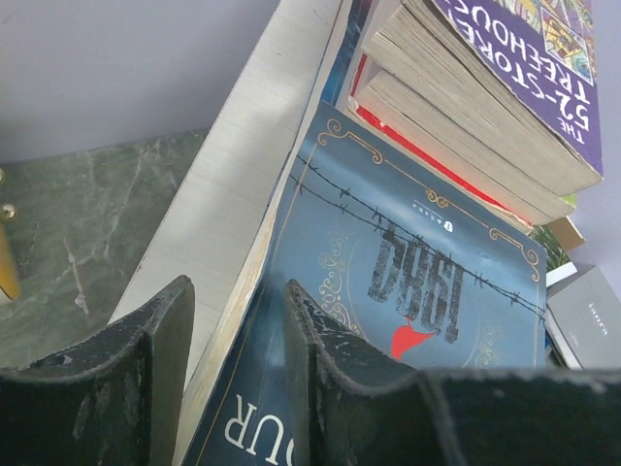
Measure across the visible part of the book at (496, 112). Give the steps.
True span ≈ 12.7 cm
Edge pixels: (352, 112), (597, 112)
Span in the image = 597 - 352 = 245 px
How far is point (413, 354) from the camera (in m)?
0.163
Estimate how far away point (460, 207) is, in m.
0.198
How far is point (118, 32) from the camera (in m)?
0.440
